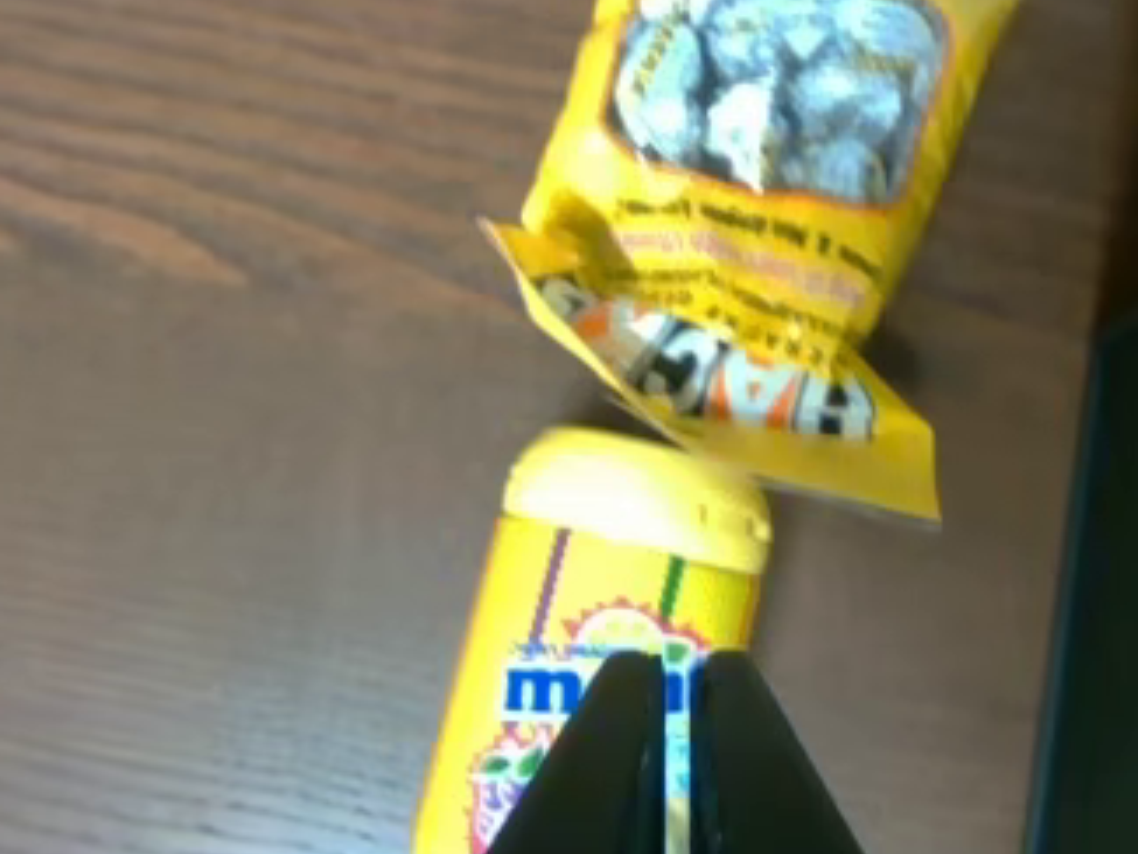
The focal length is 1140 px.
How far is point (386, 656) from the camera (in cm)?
26.6
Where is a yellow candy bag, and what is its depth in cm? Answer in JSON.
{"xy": [782, 61], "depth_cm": 26.6}
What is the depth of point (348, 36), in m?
0.30
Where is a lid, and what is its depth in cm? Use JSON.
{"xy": [628, 488], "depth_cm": 22.0}
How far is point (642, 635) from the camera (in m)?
0.21
